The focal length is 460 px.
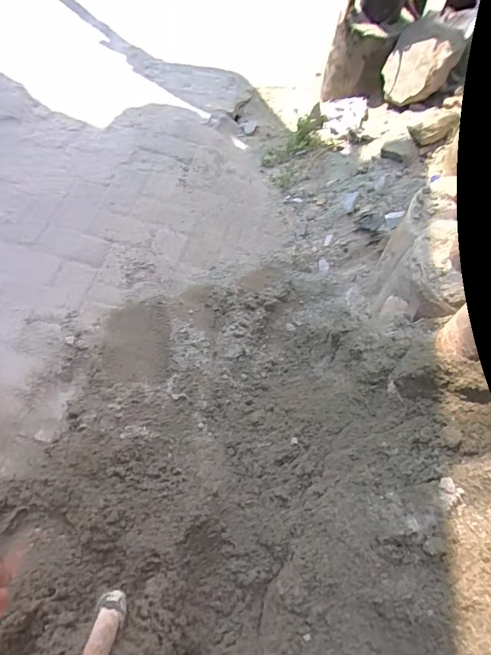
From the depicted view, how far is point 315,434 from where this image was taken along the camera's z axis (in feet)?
3.366

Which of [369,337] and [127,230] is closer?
[369,337]

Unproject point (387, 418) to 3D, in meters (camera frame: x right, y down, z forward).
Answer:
(0.280, 0.179, 0.915)

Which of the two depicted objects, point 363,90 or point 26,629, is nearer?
point 26,629

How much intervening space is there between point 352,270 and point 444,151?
429 millimetres

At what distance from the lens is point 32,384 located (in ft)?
3.833

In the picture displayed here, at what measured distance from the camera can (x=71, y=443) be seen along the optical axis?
3.556ft

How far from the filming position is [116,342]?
1.245 m

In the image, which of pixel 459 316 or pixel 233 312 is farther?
pixel 233 312

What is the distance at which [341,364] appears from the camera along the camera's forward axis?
43.09 inches

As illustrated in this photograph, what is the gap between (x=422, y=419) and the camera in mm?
862

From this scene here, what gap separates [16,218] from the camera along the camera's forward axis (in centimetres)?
142.0

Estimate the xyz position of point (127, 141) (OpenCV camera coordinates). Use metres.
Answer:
(-0.392, -0.616, 1.535)

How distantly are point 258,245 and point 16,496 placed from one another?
92.1cm

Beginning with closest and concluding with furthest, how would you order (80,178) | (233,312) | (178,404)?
1. (178,404)
2. (233,312)
3. (80,178)

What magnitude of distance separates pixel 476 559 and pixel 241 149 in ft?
4.462

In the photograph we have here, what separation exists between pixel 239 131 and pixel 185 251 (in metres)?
0.537

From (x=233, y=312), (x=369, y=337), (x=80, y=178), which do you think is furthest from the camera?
(x=80, y=178)

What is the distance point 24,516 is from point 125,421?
290 mm

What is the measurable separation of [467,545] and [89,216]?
127.9cm

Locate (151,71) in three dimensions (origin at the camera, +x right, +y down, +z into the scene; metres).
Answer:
(-0.336, -0.913, 1.656)

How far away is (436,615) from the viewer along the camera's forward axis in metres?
0.704

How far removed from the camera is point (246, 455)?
106.1cm
